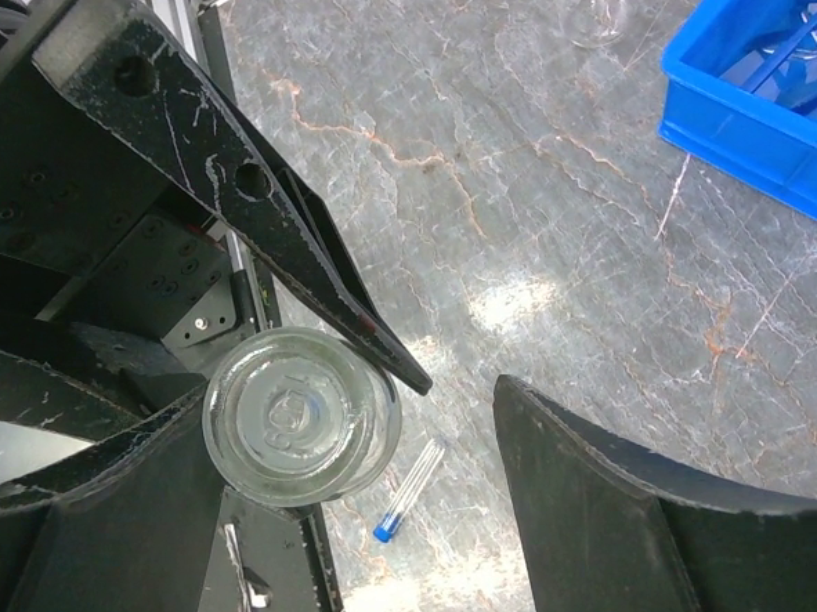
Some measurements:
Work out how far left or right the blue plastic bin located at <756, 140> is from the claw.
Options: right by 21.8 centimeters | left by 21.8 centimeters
right by 21.8 centimeters
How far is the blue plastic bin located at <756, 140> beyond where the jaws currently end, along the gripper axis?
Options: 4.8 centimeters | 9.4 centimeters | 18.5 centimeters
18.5 centimeters
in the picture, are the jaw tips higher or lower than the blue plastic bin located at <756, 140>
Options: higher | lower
lower
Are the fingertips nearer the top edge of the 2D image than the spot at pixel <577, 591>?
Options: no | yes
yes
